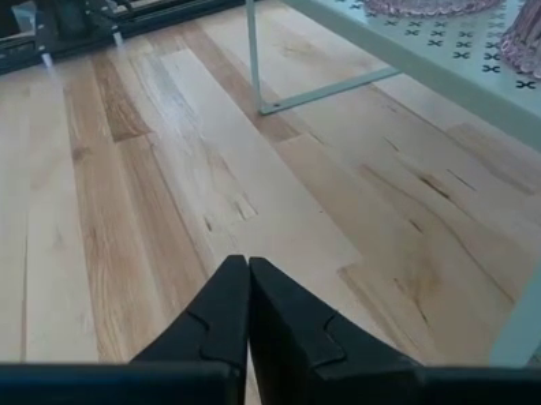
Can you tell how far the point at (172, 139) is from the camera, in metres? 0.419
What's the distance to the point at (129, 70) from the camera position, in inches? 21.7
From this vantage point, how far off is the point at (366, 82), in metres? 0.464
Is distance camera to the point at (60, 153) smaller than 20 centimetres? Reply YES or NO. NO
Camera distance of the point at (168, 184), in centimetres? 36.8
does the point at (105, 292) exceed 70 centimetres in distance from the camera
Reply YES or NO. NO
